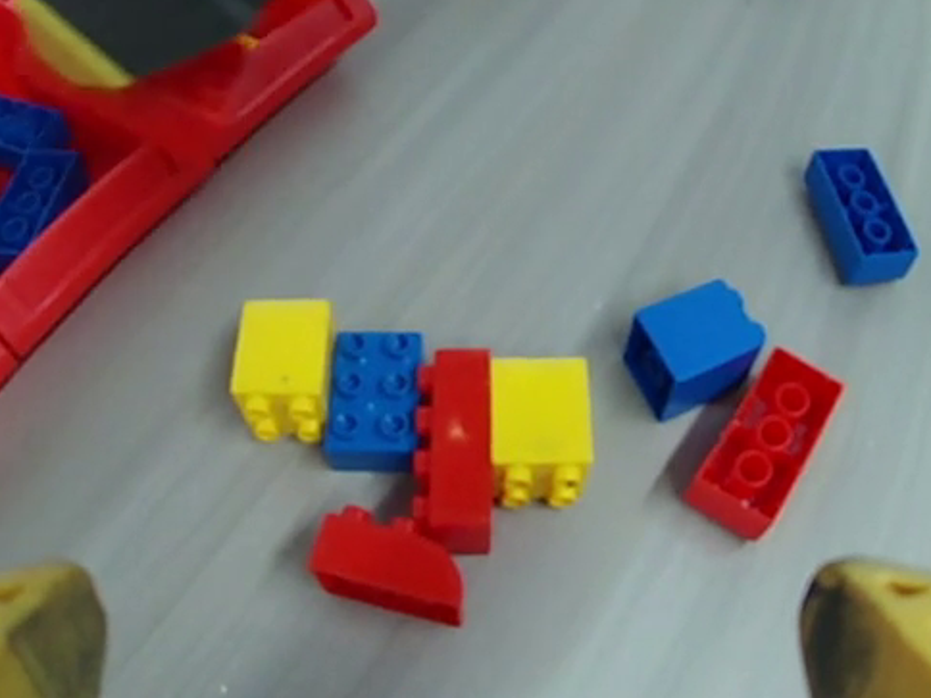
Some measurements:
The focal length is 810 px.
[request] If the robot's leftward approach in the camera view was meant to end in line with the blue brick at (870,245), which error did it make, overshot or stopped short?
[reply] overshot
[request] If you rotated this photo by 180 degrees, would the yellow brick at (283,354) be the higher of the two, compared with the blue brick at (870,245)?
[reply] yes
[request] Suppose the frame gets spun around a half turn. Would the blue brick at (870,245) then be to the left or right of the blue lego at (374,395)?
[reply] left
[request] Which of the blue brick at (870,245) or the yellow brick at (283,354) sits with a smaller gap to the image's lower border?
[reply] the yellow brick
